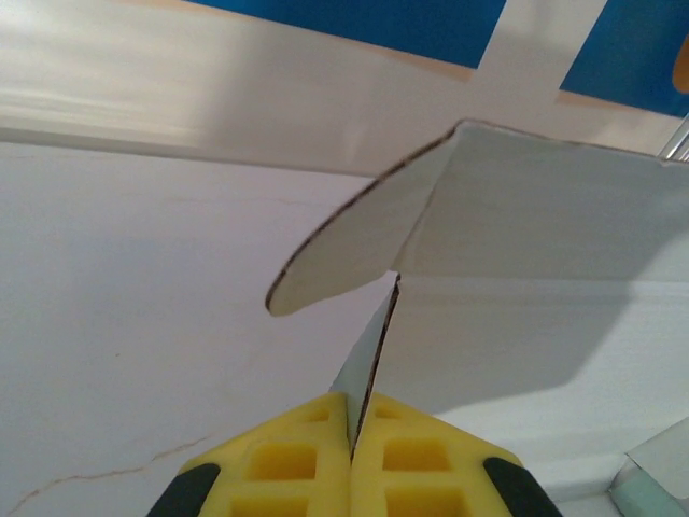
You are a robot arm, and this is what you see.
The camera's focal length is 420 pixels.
Need to know if point [59, 325] is further from the camera than point [561, 455].
Yes.
Is point [124, 263] nearer to the camera than point [74, 478], or the other way round? Reply in plain English.
Point [74, 478] is the nearer one.
Estimate how far from the lens point [534, 182] is. Reply in plain English.
8.2 cm or so.
which is deeper point [207, 339] or point [459, 214]
Reply in plain English.
Farther: point [207, 339]
